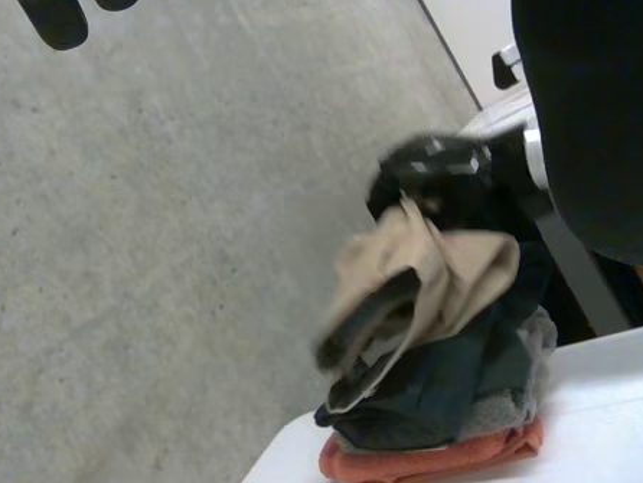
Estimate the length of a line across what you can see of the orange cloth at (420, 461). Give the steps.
Real span ≈ 22.2 cm
Edge pixels: (321, 469), (536, 452)
Span in the image = √((536 - 321)² + (469 - 452)²) = 216 px
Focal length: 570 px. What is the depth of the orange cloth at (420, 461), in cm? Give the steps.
Depth = focal length · real span / span in the image = 570 · 22.2 / 216 = 58.6 cm
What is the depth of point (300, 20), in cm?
156.7
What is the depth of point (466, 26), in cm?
248.1
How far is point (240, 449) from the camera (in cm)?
80.8
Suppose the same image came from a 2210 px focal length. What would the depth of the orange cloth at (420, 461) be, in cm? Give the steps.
Depth = focal length · real span / span in the image = 2210 · 22.2 / 216 = 227.1 cm
